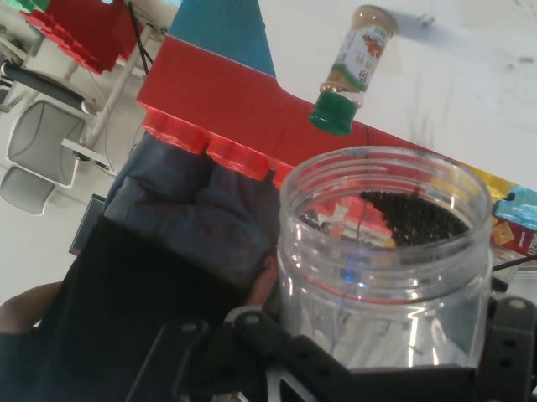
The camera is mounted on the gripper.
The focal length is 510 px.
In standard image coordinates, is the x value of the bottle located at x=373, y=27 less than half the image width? no
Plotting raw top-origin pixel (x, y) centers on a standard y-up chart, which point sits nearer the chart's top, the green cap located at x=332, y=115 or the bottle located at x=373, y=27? the green cap
